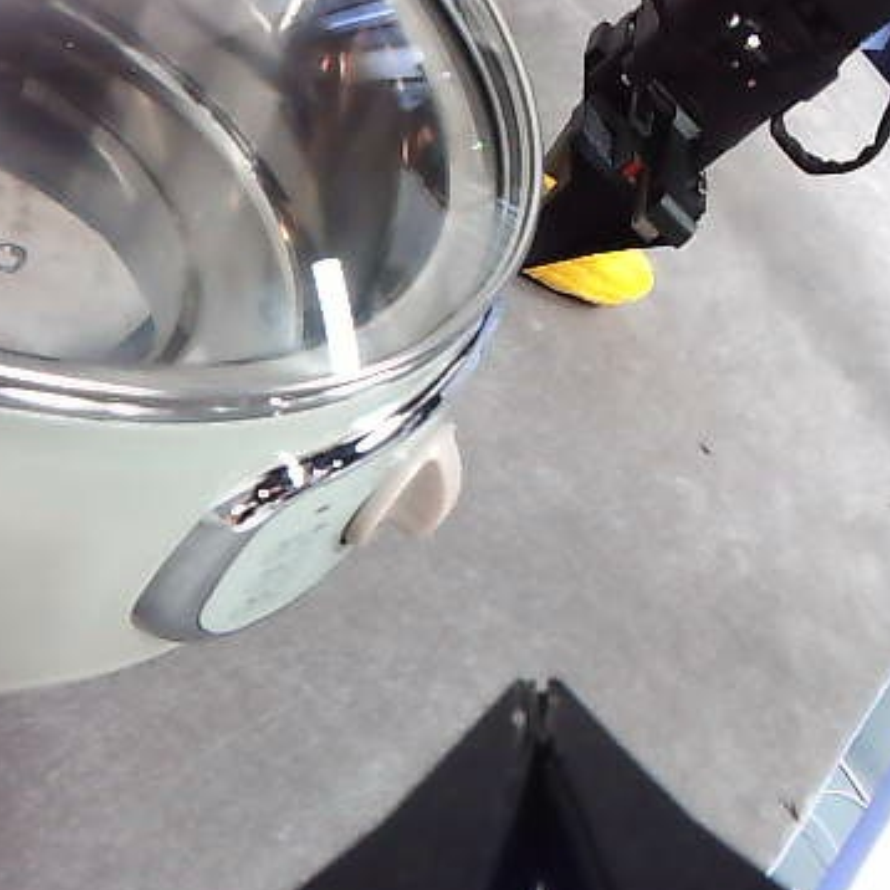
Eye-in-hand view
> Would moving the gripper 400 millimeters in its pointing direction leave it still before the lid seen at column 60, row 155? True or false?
false
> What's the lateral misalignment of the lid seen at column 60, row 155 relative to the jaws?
The side offset from the fingertips to the lid seen at column 60, row 155 works out to 144 millimeters to the left.
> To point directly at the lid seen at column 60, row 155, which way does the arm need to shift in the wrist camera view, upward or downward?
The gripper, to aim squarely at the lid seen at column 60, row 155, must move in the image up.
